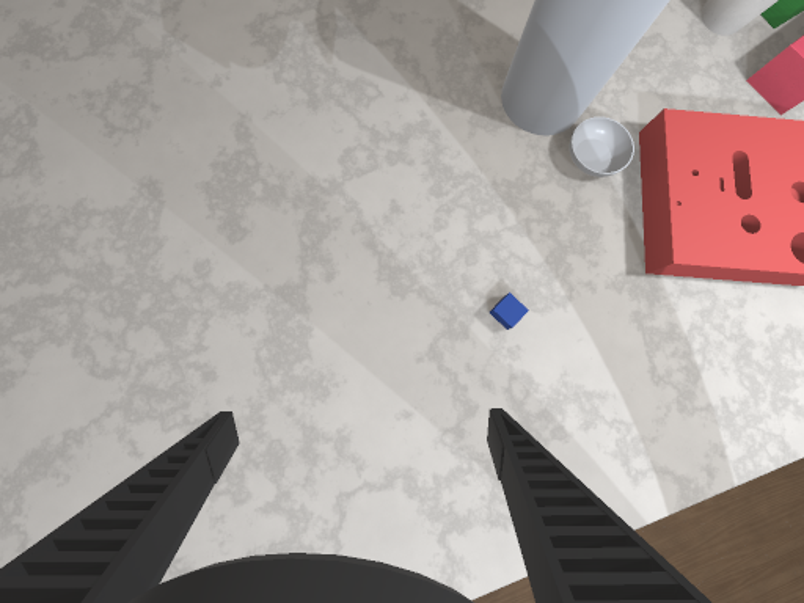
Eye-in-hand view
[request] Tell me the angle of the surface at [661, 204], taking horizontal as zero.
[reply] 89°
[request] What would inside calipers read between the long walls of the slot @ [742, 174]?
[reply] 21 millimetres
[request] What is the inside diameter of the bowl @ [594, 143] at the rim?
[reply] 79 millimetres
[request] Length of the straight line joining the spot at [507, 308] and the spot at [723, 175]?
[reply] 317 millimetres
